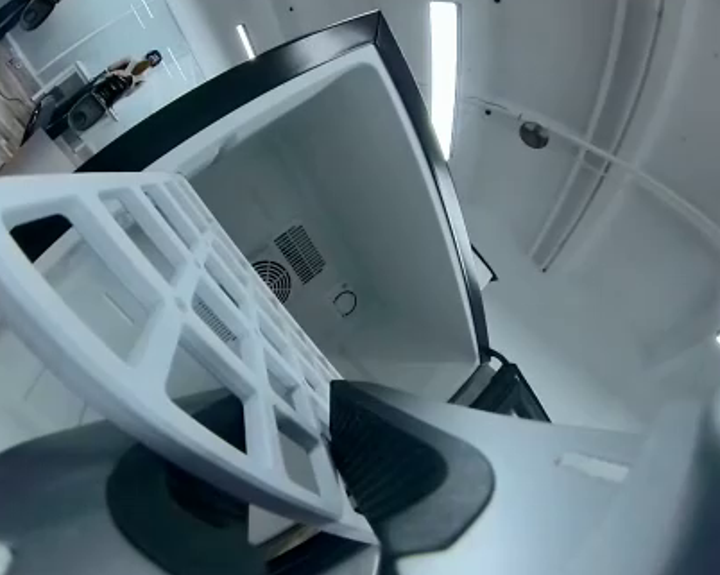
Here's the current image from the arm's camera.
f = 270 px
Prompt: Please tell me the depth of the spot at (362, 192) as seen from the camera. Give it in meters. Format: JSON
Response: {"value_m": 0.26}

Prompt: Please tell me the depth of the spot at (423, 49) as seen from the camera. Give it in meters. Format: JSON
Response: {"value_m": 2.05}

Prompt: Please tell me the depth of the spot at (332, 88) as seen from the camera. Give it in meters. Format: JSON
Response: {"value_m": 0.18}

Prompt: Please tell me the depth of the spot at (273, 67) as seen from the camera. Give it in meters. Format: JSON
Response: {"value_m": 0.11}

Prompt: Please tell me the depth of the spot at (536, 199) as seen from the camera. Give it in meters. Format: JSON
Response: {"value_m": 2.40}

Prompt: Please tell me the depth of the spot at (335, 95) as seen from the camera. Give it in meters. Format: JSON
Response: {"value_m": 0.18}

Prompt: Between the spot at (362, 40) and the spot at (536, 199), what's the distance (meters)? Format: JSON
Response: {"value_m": 2.91}

